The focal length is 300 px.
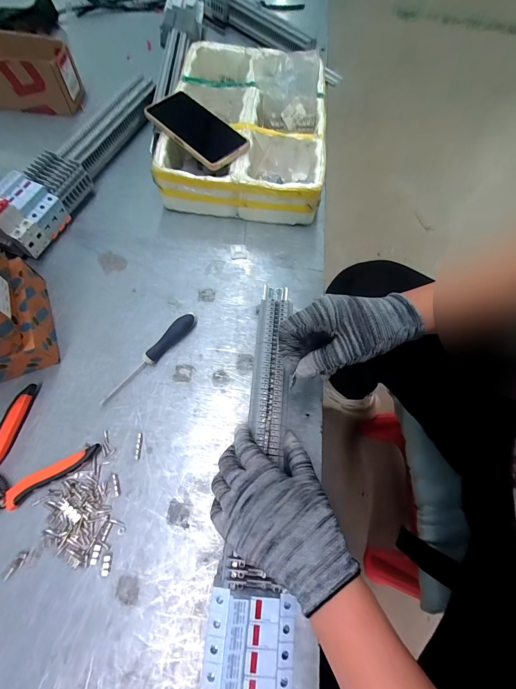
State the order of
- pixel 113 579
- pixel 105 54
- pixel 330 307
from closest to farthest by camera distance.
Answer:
pixel 330 307 < pixel 113 579 < pixel 105 54

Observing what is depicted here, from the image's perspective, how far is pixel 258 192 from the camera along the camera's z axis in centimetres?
43.3

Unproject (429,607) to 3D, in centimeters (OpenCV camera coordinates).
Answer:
(23.2, 35.6, 40.1)

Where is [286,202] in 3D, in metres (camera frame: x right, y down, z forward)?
(0.043, -0.213, 0.445)

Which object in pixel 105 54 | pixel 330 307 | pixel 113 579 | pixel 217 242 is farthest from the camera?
pixel 105 54

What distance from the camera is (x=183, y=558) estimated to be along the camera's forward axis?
0.316 meters

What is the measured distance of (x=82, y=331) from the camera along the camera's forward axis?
1.338 ft

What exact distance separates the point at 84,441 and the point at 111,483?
0.060 m

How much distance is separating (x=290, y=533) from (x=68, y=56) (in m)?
0.813

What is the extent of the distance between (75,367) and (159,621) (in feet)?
0.980

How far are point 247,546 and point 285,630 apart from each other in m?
0.090

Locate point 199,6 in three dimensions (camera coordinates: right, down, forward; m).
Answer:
(-0.127, -0.740, 0.650)

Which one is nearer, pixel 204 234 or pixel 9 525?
pixel 9 525

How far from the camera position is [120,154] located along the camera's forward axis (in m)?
0.523

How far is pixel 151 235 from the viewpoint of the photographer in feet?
1.542

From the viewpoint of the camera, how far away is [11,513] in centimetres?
32.5

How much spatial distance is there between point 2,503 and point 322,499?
33.9 cm

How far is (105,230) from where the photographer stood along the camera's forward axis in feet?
1.530

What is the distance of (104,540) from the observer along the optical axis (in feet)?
1.037

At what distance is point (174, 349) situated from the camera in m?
0.401

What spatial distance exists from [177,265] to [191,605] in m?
0.417

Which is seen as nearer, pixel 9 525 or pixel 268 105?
pixel 9 525

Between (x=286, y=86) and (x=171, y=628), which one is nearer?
(x=171, y=628)
